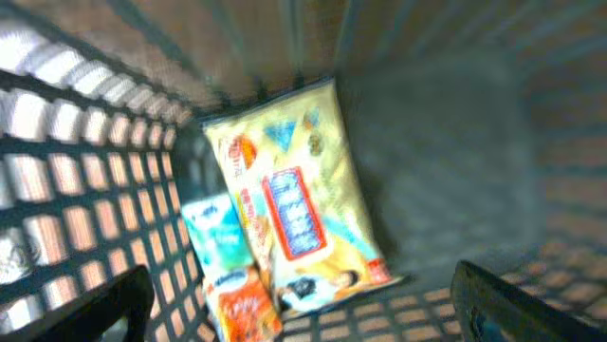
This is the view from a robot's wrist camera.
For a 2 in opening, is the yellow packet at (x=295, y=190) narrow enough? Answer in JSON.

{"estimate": false}

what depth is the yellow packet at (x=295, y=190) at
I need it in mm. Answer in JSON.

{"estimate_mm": 277}

